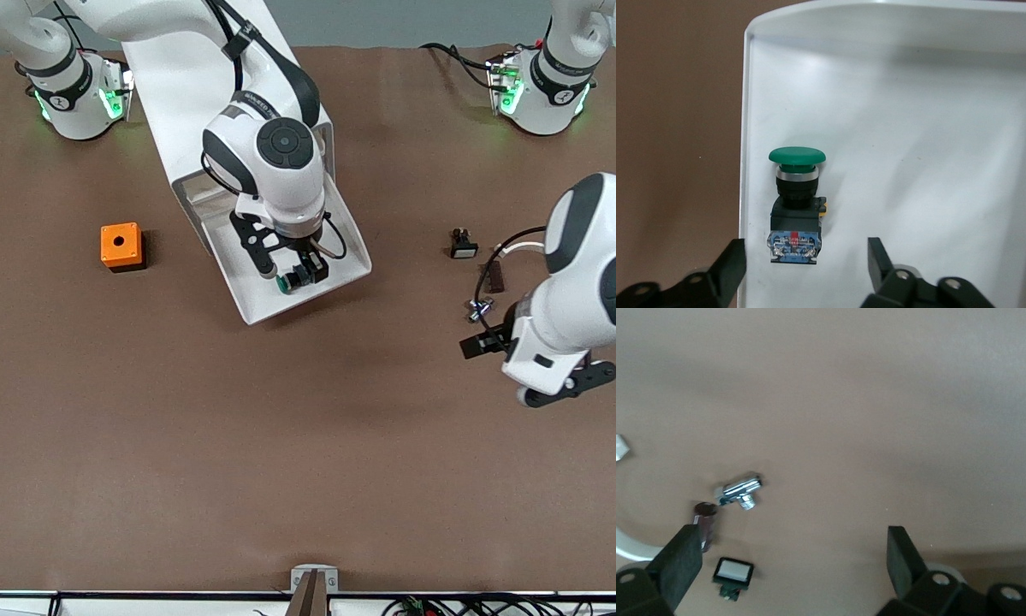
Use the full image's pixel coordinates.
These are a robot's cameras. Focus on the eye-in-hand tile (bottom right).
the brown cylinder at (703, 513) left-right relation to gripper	left
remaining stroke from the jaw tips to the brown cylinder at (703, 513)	22.8 cm
